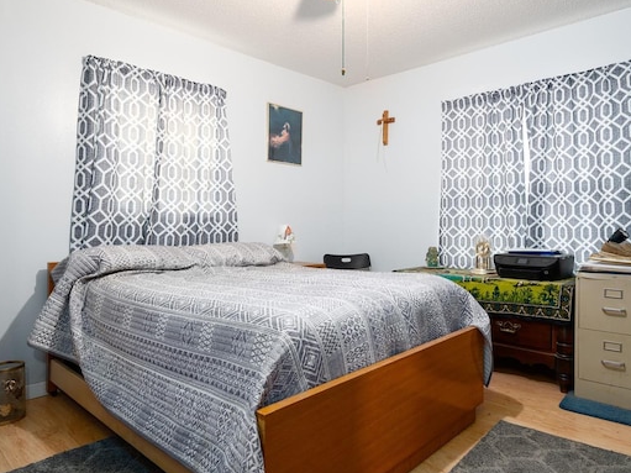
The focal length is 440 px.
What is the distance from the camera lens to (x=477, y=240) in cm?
365

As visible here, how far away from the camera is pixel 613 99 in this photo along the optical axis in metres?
2.94

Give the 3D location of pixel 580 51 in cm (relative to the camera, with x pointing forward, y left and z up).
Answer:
(311, -196, 137)

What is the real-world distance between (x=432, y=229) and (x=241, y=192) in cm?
177

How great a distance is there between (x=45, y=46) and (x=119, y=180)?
0.92 m

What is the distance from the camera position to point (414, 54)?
3.83 metres

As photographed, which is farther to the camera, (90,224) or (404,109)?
(404,109)

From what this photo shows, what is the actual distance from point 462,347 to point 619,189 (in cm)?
181

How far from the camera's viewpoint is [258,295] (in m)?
1.82

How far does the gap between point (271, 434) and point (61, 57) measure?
2811 mm

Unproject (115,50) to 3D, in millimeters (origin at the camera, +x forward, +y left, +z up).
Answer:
(3148, 1393, 1306)

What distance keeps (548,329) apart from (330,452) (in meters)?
1.97

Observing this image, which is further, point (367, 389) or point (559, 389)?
point (559, 389)

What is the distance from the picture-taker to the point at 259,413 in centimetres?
128

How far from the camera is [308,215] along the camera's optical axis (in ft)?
14.6

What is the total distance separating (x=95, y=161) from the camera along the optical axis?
9.87ft

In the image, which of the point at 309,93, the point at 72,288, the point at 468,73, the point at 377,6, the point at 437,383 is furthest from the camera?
the point at 309,93

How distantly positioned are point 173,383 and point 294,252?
8.97 feet

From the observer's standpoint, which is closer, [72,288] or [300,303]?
[300,303]

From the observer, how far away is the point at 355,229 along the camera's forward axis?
185 inches

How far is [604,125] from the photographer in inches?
118

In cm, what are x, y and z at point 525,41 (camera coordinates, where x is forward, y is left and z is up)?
(341, -168, 157)

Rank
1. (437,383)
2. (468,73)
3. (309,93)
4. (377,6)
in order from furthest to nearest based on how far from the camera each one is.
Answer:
1. (309,93)
2. (468,73)
3. (377,6)
4. (437,383)
